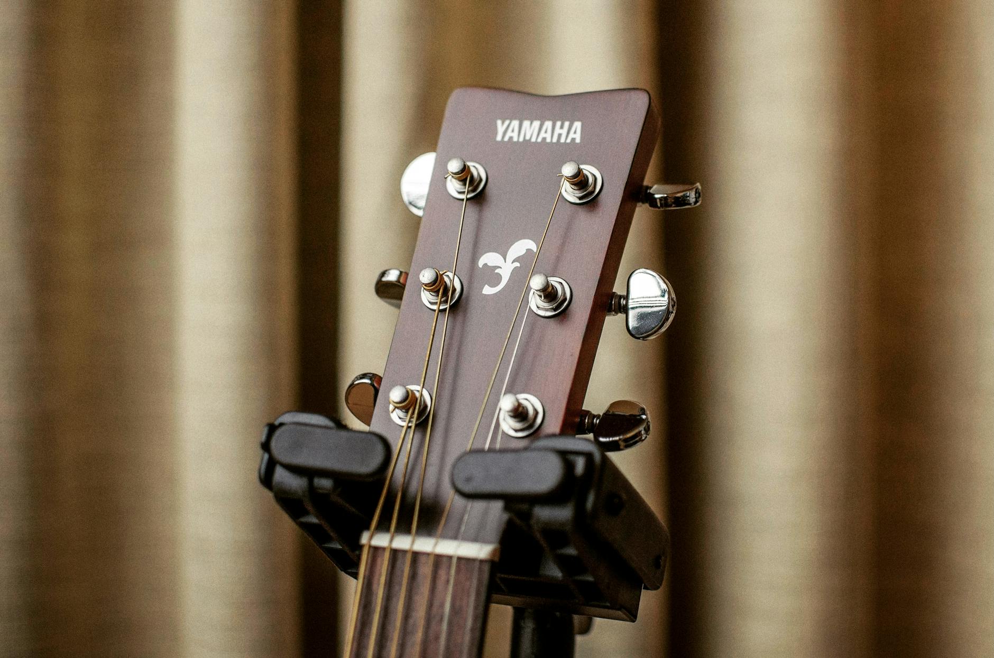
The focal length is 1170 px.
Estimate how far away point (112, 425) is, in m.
0.531
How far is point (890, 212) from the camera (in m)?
0.500
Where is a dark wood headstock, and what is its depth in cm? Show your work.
Location: (497, 231)
Endpoints: (425, 533), (577, 95)
Size in pixels = sqrt((577 - 425)^2 + (533 - 95)^2) = 464 px
Real size: about 15.8 cm
Depth = focal length * real size / size in pixels = 1170 * 15.8 / 464 = 39.8 cm
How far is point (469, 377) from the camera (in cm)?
39.1
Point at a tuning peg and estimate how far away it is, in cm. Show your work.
Location: (616, 425)
Endpoints: (577, 428), (648, 423)
Size in pixels = sqrt((648 - 577)^2 + (428 - 423)^2) = 71 px
Real size: about 2.3 cm
Depth = focal length * real size / size in pixels = 1170 * 2.3 / 71 = 37.9 cm
